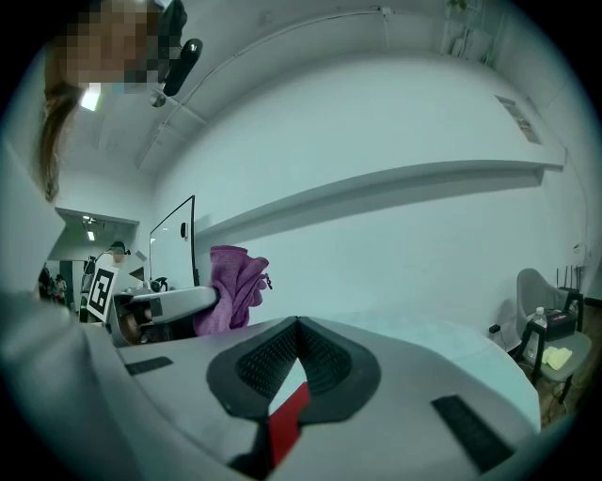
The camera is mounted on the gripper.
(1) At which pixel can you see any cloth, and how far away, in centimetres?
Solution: (230, 287), 13.6cm
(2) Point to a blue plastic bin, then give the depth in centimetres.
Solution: I can't answer that: there isn't a blue plastic bin in the photo.
